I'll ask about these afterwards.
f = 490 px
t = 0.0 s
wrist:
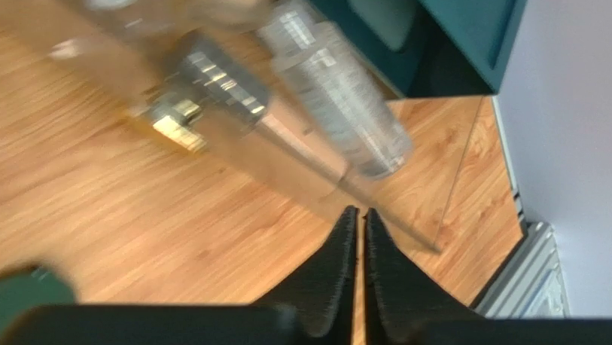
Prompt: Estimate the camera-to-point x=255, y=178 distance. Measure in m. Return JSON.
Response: {"result_m": 0.382}

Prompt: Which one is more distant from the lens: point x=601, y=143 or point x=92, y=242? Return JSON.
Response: {"result": "point x=601, y=143"}

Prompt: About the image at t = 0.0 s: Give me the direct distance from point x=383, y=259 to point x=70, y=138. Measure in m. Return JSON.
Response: {"result_m": 0.253}

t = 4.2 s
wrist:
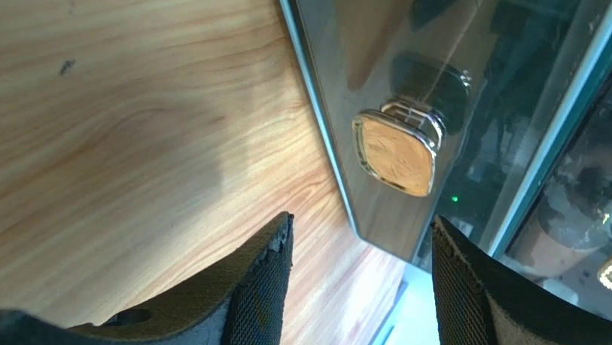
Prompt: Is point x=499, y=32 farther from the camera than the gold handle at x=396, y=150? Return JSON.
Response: {"result": false}

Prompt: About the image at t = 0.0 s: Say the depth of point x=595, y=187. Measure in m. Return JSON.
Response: {"result_m": 0.623}

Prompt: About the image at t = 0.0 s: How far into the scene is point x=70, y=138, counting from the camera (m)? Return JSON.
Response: {"result_m": 0.300}

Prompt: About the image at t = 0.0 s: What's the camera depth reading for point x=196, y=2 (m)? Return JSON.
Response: {"result_m": 0.242}

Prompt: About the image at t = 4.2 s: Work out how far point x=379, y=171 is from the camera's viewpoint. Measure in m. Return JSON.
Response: {"result_m": 0.159}

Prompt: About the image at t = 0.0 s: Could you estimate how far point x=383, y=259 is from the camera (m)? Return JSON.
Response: {"result_m": 0.101}

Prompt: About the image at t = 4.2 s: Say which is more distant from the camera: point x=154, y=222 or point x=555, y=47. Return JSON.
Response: {"result": "point x=154, y=222"}

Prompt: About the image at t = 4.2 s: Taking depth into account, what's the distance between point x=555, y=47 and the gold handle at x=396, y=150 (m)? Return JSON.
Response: {"result_m": 0.059}

